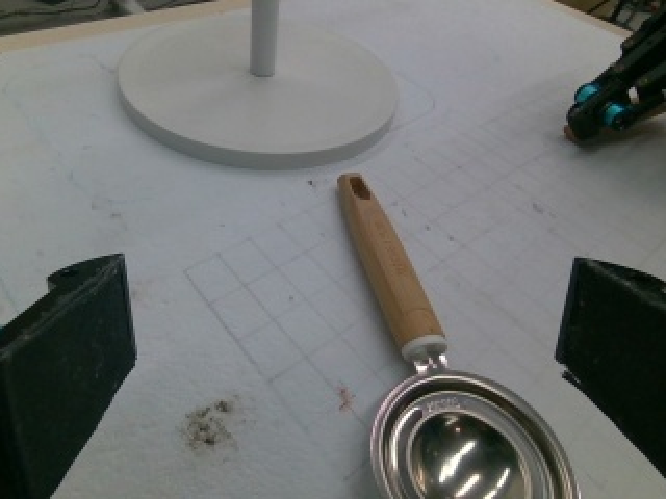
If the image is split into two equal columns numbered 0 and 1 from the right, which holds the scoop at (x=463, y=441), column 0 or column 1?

column 0

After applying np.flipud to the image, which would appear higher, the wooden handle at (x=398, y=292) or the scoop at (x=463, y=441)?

the scoop

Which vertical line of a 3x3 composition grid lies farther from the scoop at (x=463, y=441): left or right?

left

